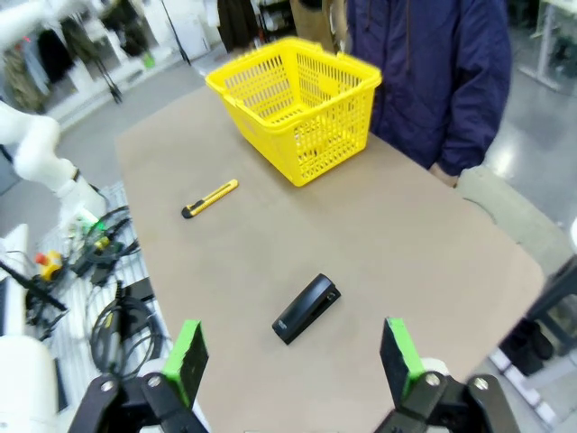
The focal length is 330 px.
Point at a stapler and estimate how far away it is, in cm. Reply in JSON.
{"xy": [306, 309], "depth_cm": 47.0}
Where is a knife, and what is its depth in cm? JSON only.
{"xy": [209, 198], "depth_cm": 71.3}
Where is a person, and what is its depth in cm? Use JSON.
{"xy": [424, 73], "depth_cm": 65.2}
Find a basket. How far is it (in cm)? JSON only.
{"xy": [297, 103], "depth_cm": 86.2}
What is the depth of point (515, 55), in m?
2.578
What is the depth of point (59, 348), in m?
0.723
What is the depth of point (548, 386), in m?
0.933
